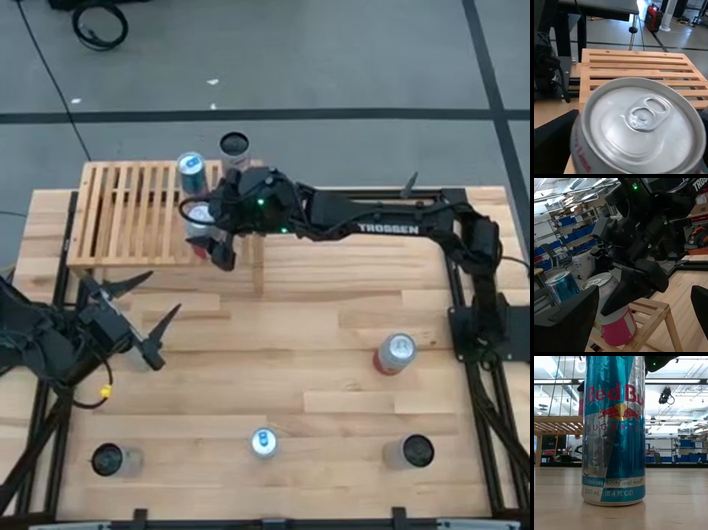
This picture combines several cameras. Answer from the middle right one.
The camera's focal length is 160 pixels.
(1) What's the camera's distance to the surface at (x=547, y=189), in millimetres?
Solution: It's 5309 mm away.
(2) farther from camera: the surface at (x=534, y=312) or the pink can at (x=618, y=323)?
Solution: The surface at (x=534, y=312), by depth.
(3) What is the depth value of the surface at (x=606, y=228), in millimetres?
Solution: Roughly 244 mm.
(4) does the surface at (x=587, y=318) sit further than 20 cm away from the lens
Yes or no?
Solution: No
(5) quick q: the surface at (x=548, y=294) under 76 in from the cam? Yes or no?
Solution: No
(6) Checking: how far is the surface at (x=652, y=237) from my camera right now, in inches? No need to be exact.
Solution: That's 11 in.
